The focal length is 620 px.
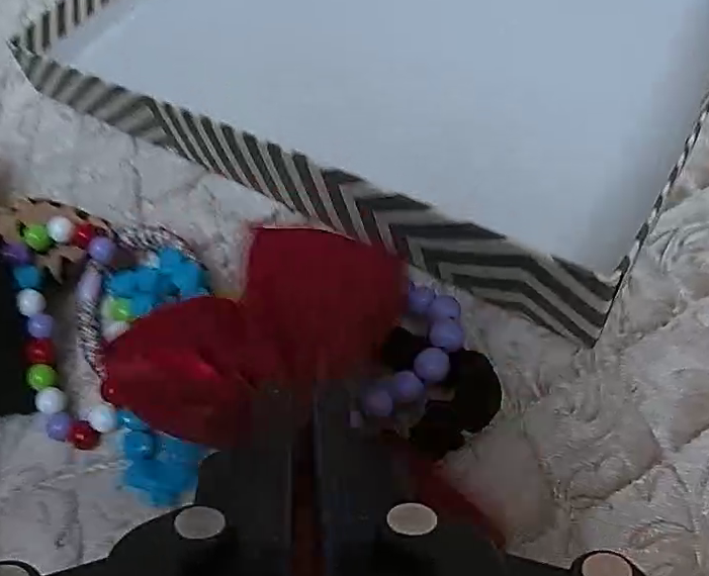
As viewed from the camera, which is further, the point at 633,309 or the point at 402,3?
the point at 402,3

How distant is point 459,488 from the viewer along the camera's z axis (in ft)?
0.514

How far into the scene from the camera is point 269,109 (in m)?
0.259

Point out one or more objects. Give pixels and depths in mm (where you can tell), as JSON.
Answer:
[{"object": "red bow", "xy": [259, 320], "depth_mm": 151}, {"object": "multi-colour bead bracelet", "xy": [37, 331]}, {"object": "striped tray", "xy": [280, 170], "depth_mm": 201}]

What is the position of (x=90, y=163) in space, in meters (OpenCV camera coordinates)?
(-0.122, -0.057, 0.268)

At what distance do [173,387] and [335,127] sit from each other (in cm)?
14.2

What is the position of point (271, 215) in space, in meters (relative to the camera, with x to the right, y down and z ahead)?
(-0.030, -0.026, 0.226)

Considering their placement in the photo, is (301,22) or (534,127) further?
(301,22)

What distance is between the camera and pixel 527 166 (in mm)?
215

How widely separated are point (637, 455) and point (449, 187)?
4.39 inches

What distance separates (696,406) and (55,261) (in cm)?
21.1

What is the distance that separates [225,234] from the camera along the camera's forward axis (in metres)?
0.225

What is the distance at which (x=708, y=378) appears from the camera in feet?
0.526

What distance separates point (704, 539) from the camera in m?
0.134

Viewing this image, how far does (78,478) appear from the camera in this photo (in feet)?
0.571

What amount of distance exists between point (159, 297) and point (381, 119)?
114mm

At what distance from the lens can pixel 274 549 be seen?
0.076m

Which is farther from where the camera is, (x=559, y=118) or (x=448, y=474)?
(x=559, y=118)
